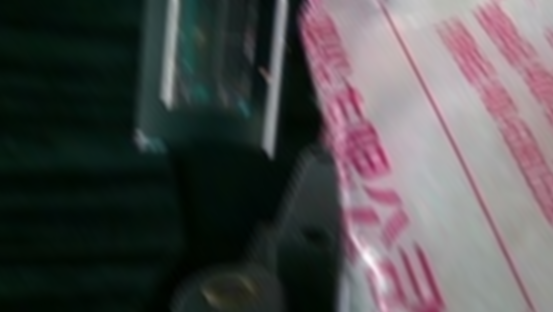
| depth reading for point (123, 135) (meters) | 2.0 |
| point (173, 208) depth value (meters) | 2.0 |
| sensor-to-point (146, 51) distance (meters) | 1.7 |
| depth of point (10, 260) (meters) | 2.1 |
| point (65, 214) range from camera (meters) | 2.1 |
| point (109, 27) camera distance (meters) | 2.0 |
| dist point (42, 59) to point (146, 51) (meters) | 0.5 |
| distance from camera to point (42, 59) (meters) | 2.0 |
